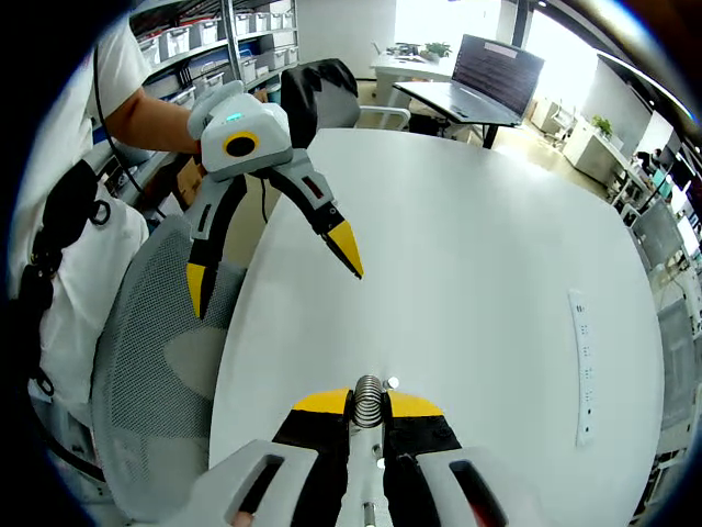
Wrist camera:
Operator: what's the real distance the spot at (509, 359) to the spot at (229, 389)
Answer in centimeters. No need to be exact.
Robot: 38 cm
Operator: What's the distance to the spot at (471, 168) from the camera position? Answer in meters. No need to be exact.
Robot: 0.46 m
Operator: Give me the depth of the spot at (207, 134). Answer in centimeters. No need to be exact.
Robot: 11 cm
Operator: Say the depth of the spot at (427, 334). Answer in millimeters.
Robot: 284 mm
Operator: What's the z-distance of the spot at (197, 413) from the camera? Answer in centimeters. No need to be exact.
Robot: 23 cm
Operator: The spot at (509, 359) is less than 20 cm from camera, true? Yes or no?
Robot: No
